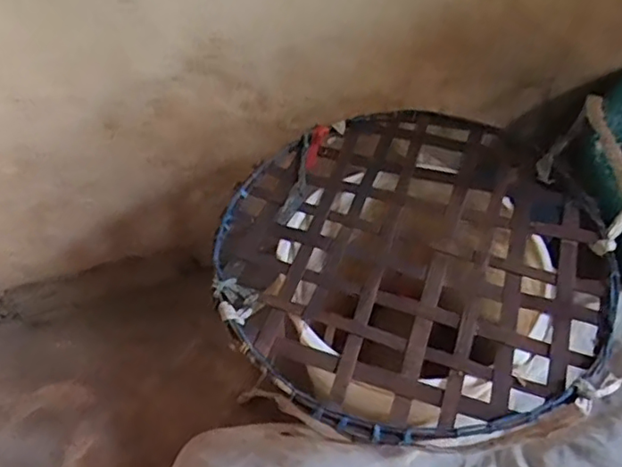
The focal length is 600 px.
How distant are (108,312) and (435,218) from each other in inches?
17.89

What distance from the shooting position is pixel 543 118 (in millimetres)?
857

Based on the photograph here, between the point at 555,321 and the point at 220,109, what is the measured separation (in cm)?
39.0

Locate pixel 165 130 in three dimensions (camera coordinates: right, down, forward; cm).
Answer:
(-15.8, -11.2, 65.1)

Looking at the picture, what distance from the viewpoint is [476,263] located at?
1.705ft

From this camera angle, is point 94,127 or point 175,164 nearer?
point 94,127

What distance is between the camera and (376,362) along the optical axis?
46.5cm

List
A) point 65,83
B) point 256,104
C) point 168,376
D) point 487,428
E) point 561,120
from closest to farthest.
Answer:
1. point 487,428
2. point 65,83
3. point 256,104
4. point 168,376
5. point 561,120

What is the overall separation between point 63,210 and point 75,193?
1.20 inches

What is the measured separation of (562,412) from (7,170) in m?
0.574

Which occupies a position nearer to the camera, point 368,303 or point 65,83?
point 368,303

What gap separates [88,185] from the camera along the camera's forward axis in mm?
670

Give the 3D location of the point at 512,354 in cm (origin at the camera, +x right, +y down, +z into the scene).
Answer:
(15.6, 9.3, 47.1)

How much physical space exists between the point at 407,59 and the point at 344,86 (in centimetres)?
7.4

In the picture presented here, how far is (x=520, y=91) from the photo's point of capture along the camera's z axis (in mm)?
798

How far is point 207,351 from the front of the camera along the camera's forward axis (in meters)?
0.737

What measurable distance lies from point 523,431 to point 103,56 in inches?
19.18

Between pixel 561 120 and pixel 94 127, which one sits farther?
pixel 561 120

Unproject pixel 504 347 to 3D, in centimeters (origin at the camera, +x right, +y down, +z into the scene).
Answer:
(15.1, 8.9, 47.3)

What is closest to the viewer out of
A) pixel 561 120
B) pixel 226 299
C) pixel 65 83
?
pixel 226 299

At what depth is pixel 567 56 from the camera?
71.2cm

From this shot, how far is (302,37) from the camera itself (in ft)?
2.045

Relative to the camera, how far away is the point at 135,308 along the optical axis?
77.3 centimetres
